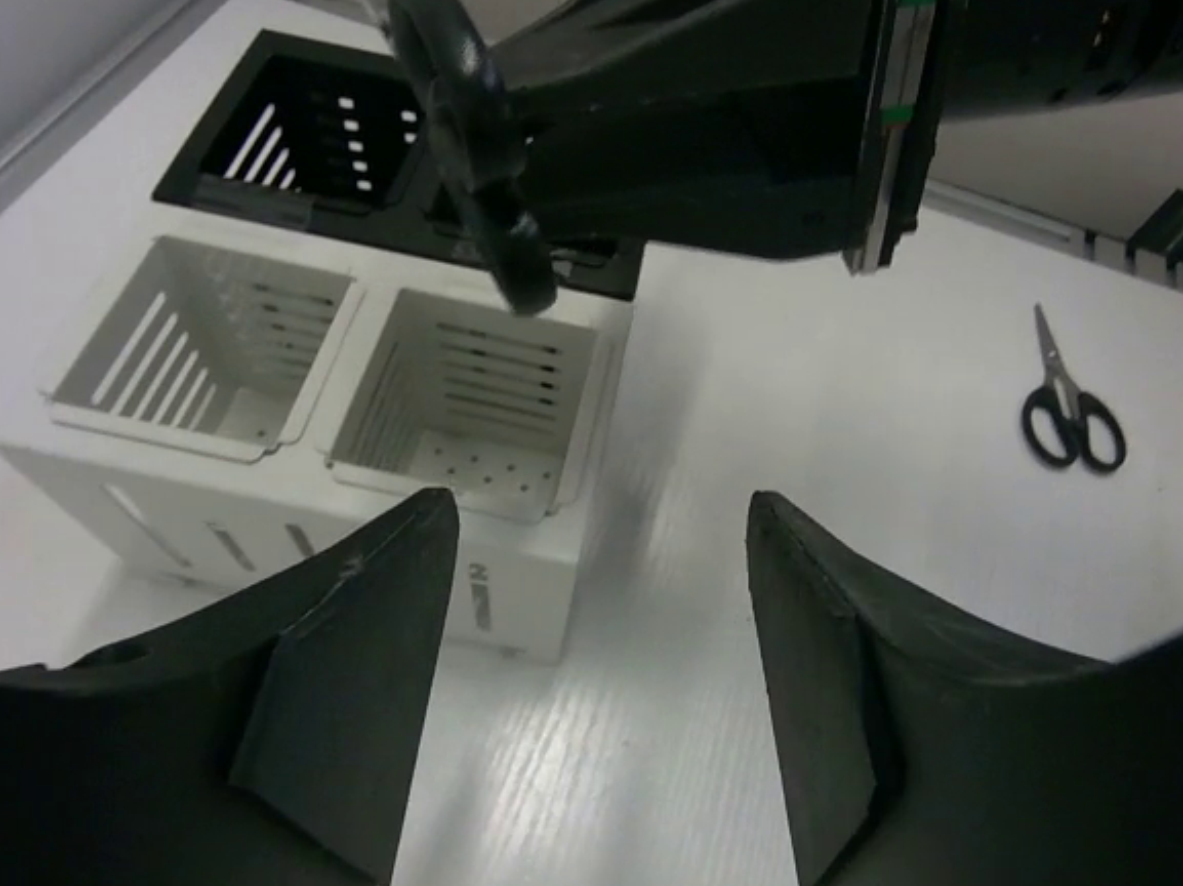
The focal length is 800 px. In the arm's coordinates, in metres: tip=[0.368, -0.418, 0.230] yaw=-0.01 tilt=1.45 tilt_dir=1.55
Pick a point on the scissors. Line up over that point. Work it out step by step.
Scissors: pixel (1071, 409)
Where the gripper would land: (563, 739)
Error right in the image ≈ 0.285 m
Error up in the image ≈ 0.183 m
Image right, in the arm's axes = (cos(yaw), sin(yaw)) = (cos(-0.01), sin(-0.01)) = (1.000, -0.010)
Image up, in the arm's axes = (-sin(yaw), cos(yaw)) = (0.010, 1.000)
Move = error right × image right + error up × image up = 0.285 × (1.000, -0.010) + 0.183 × (0.010, 1.000) = (0.287, 0.180) m
Target = tip + move = (0.368, -0.418) + (0.287, 0.180) = (0.655, -0.238) m
Length of the move = √(0.287² + 0.180²) = 0.339 m
Lined up before moving (within 0.02 m)? 0.339 ≥ 0.02, so no
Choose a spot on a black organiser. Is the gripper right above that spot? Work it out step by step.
Black organiser: pixel (310, 142)
Where the gripper would land: (563, 739)
Error right in the image ≈ -0.132 m
Error up in the image ≈ 0.247 m
Image right, in the arm's axes = (cos(yaw), sin(yaw)) = (cos(-0.01), sin(-0.01)) = (1.000, -0.010)
Image up, in the arm's axes = (-sin(yaw), cos(yaw)) = (0.010, 1.000)
Move = error right × image right + error up × image up = -0.132 × (1.000, -0.010) + 0.247 × (0.010, 1.000) = (-0.130, 0.248) m
Target = tip + move = (0.368, -0.418) + (-0.130, 0.248) = (0.238, -0.170) m
Length of the move = √((-0.130)² + 0.248²) = 0.280 m
Lined up (within 0.02 m)? 0.280 ≥ 0.02, so no
